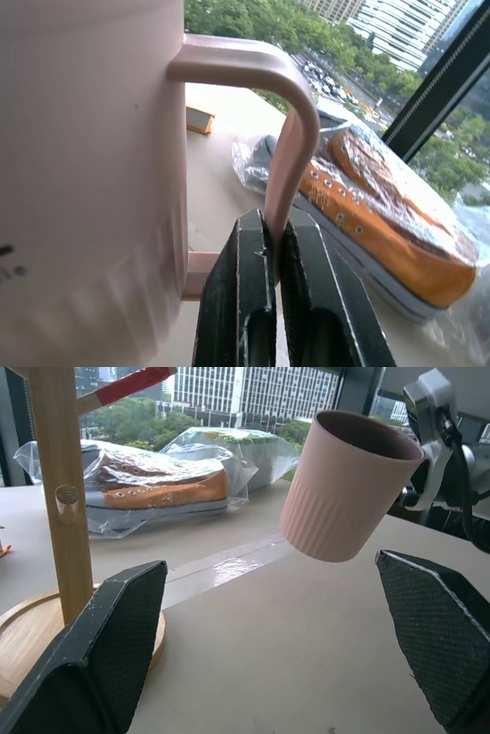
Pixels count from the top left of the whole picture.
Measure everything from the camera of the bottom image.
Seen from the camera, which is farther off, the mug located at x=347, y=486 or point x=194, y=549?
point x=194, y=549
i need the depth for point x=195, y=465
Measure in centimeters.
51.0
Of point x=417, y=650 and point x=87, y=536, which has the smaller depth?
point x=417, y=650
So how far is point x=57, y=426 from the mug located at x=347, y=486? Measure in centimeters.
17.1
